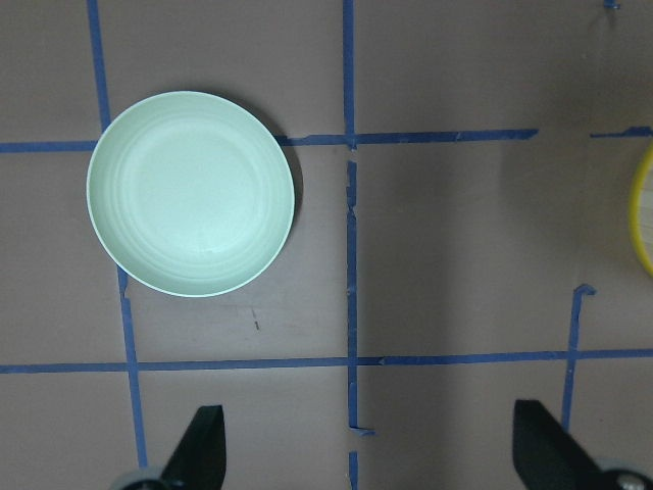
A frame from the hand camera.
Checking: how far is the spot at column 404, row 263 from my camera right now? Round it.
50 cm.
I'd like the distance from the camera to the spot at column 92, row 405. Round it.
53 cm.
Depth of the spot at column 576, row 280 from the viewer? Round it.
50 cm.
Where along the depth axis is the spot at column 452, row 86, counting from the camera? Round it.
46 cm.
